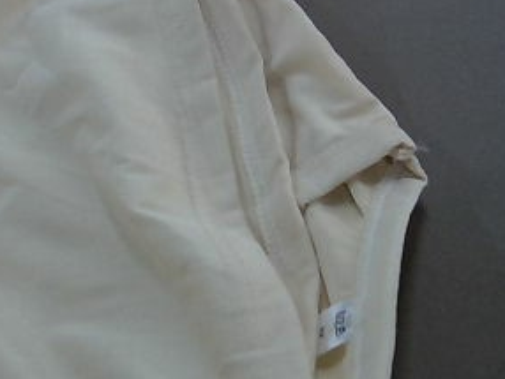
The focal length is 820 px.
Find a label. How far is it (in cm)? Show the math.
Position in the image: (336, 319)
Edges: (335, 304), (335, 348)
Span in the image = 348 - 304 = 44 px
Physical span ~ 1.6 cm
Depth = focal length * physical span / span in the image = 820 * 1.6 / 44 = 29.8 cm
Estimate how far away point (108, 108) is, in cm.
32.9
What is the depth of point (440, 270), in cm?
30.0
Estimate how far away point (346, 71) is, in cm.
32.2
